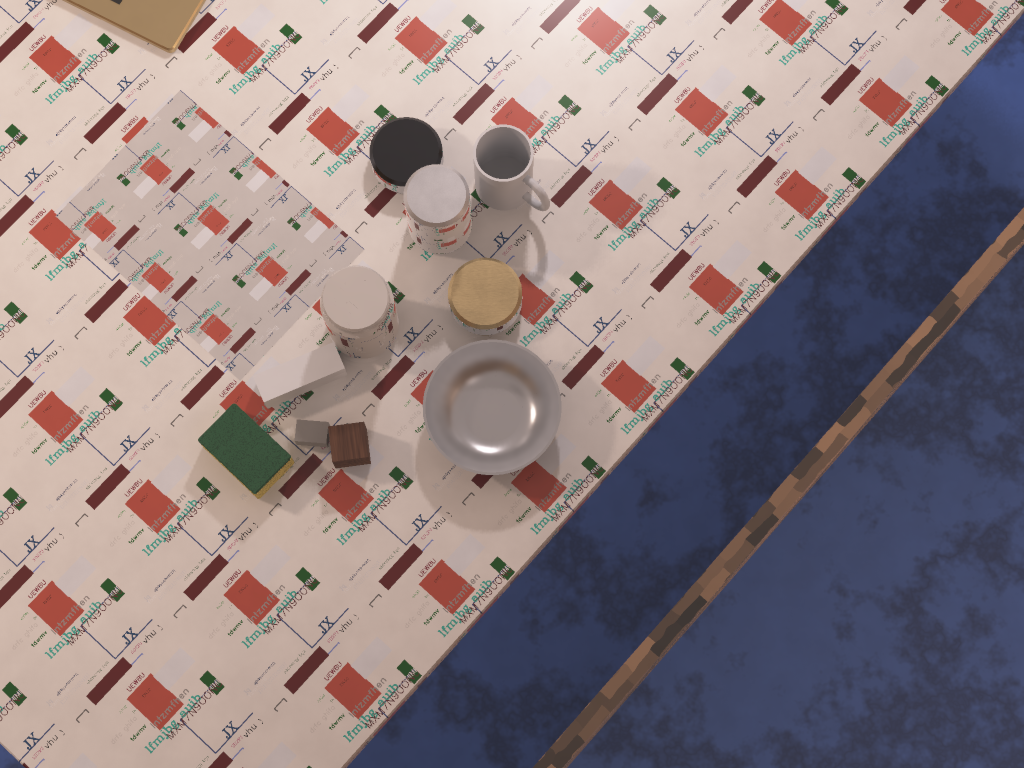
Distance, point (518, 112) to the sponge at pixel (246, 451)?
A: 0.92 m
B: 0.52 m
B
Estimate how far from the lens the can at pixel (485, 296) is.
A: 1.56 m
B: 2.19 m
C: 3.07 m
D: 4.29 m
B
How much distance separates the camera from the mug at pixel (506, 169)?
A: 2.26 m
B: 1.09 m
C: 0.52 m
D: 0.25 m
A
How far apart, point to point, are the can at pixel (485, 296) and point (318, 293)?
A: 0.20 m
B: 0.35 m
A
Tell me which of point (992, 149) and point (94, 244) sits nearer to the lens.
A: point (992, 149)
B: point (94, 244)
B
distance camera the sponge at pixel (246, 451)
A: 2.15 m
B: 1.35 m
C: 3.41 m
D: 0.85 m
A
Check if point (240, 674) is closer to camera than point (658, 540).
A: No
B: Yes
B
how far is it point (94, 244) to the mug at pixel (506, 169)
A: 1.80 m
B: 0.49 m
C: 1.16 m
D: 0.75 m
B
